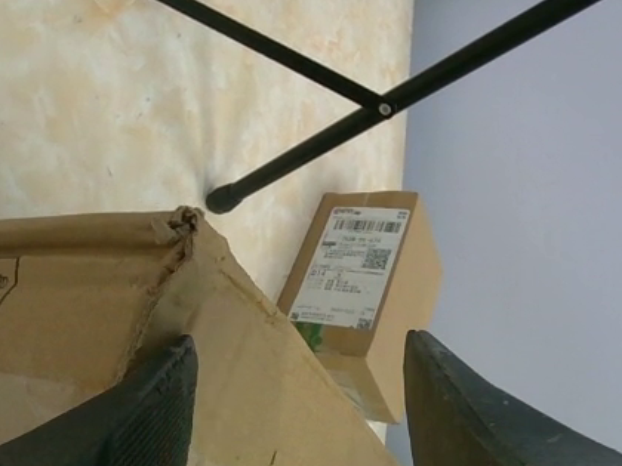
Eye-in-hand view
Question: When you look at this picture and think about how far things are from the camera, which would you say is nearer, point (379, 127) or point (113, 36)? Reply in plain English.
Answer: Point (113, 36) sits closer.

Question: For my depth test, please say which of point (362, 317) and point (325, 159) is the farther object. Reply in plain English.
Answer: It's point (325, 159).

Question: Depth of point (314, 209) from the viewer (inches)? Reply in plain English.
Answer: About 24.0 inches from the camera.

Question: Which is further into the scene, point (119, 451) or point (618, 438)? Reply in plain English.
Answer: Point (618, 438), I'd say.

